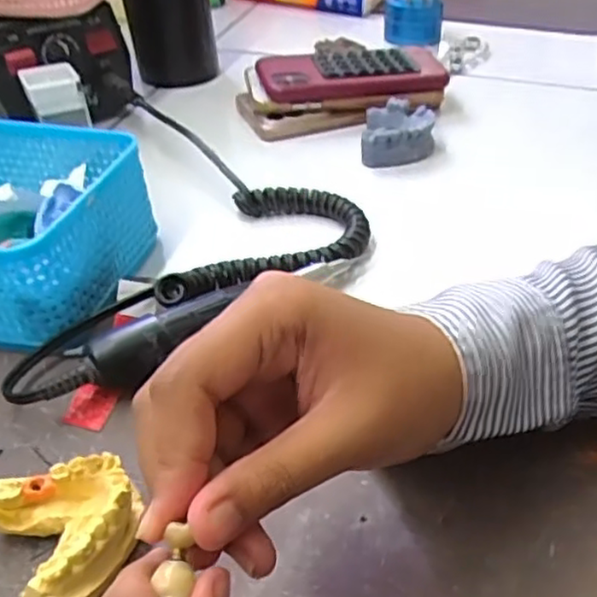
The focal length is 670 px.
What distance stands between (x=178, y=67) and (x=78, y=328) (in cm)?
34.7

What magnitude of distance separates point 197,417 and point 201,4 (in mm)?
534

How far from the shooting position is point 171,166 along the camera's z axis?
0.53 metres

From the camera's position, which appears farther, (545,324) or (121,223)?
(121,223)

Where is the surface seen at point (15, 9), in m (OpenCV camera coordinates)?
(-0.185, -0.187, 0.517)

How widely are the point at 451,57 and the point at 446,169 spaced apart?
0.20m

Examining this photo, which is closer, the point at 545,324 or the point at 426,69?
the point at 545,324

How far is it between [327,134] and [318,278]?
20.6 centimetres

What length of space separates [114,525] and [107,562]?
0.045 feet

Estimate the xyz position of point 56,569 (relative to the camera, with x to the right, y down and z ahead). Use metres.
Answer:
(-0.086, 0.099, 0.240)

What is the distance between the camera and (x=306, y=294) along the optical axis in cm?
20.8

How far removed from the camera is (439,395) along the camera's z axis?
0.21 m

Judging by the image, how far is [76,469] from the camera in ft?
0.90

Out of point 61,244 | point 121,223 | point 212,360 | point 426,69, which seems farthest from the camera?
point 426,69

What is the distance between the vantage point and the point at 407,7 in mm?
699

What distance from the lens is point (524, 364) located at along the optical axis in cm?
23.4

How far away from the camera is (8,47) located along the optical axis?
527mm

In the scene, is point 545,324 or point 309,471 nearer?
point 309,471

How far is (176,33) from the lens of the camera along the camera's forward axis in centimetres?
62.8

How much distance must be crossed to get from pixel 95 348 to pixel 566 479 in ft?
0.75

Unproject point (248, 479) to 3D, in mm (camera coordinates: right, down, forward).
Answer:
(-13, 50, 180)

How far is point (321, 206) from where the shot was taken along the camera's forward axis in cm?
46.4

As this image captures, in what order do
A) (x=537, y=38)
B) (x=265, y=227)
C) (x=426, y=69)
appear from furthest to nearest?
(x=537, y=38) > (x=426, y=69) > (x=265, y=227)
